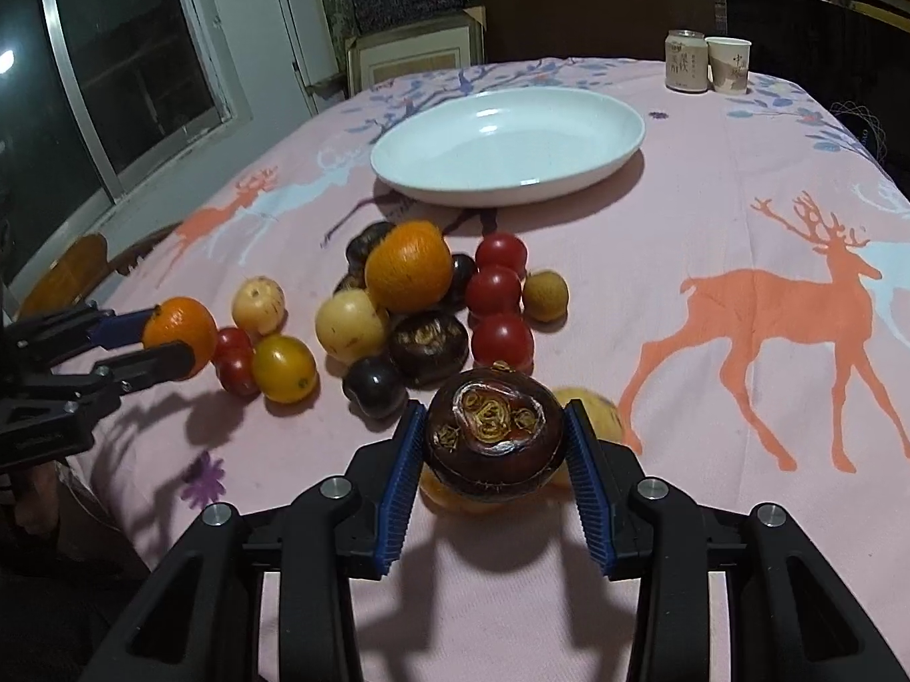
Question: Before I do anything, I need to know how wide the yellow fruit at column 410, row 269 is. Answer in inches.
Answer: roughly 1.8 inches

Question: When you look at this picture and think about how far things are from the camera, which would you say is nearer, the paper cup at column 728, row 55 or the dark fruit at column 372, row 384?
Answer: the dark fruit

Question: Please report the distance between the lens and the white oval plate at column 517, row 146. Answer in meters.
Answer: roughly 0.387 meters

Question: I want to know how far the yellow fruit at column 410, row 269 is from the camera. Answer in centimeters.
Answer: roughly 19.2 centimeters

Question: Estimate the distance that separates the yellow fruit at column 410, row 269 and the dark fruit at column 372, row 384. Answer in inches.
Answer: roughly 2.2 inches

